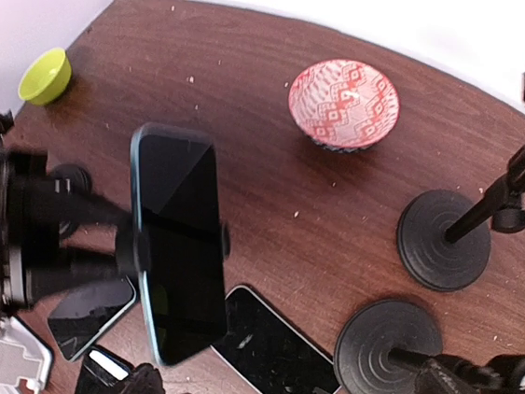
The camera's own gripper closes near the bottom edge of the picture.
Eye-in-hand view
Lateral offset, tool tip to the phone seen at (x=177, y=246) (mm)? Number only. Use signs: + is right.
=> -65
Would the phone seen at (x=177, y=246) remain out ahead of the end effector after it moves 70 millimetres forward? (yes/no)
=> Yes.
